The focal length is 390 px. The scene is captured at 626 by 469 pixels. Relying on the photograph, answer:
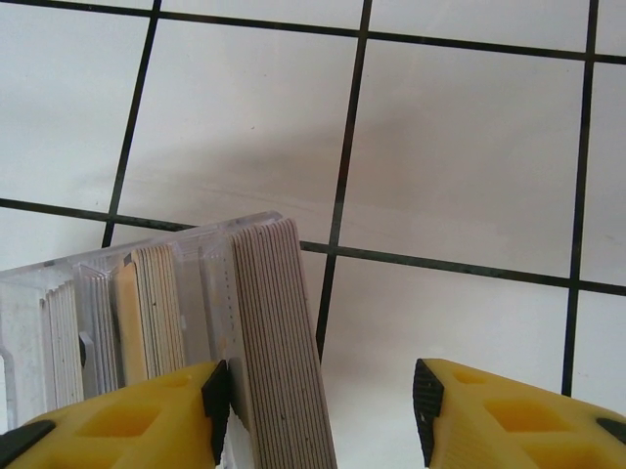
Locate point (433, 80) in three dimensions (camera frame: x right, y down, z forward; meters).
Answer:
(0.054, -0.070, 0.170)

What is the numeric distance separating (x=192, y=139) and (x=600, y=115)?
178 millimetres

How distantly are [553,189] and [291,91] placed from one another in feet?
0.395

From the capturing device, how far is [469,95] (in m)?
0.169

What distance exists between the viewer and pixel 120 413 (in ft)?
0.233

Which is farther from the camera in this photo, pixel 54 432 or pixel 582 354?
pixel 582 354

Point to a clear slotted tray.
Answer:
(196,230)

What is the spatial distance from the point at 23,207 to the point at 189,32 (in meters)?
0.111

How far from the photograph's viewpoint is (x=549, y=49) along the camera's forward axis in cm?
16.9

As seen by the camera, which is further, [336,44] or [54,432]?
[336,44]

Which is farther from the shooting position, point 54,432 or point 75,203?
point 75,203

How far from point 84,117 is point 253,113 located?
0.080 metres

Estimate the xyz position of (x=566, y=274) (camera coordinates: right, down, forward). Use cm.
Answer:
(10.4, 1.5, 15.7)

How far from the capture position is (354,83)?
172 mm

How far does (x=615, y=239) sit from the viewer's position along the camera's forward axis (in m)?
0.158

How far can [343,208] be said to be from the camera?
0.166 m

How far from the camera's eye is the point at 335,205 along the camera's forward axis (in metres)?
0.166

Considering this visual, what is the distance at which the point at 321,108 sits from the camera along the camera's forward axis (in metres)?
0.172
